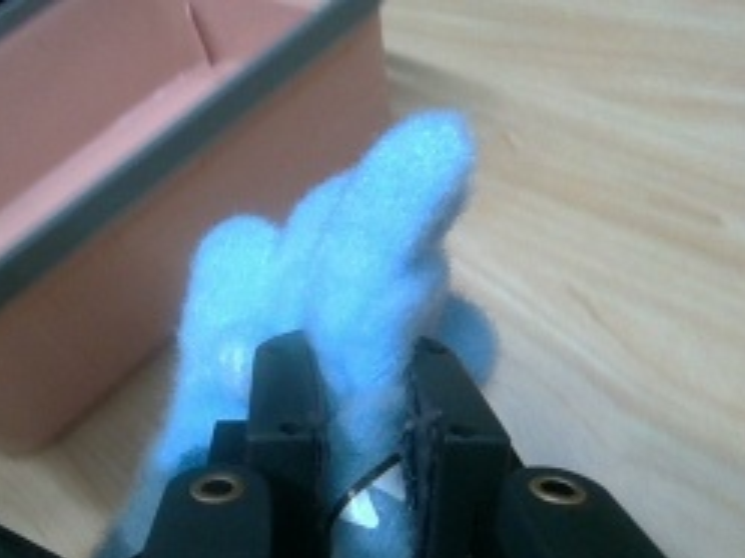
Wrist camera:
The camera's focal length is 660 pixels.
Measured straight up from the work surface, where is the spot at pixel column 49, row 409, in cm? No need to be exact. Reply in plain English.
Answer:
The spot at pixel column 49, row 409 is 2 cm above the work surface.
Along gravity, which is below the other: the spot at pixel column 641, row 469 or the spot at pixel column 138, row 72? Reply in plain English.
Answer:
Of the spot at pixel column 641, row 469 and the spot at pixel column 138, row 72, the spot at pixel column 641, row 469 is lower.
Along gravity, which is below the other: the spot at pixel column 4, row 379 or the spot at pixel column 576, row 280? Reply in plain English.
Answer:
The one that's lower is the spot at pixel column 576, row 280.
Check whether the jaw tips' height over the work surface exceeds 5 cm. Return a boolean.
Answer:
true
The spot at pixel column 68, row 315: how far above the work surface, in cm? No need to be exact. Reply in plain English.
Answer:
Relative to the work surface, the height of the spot at pixel column 68, row 315 is 5 cm.
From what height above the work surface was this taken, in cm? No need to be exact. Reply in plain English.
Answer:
The lens's height over the work surface is 21 cm.
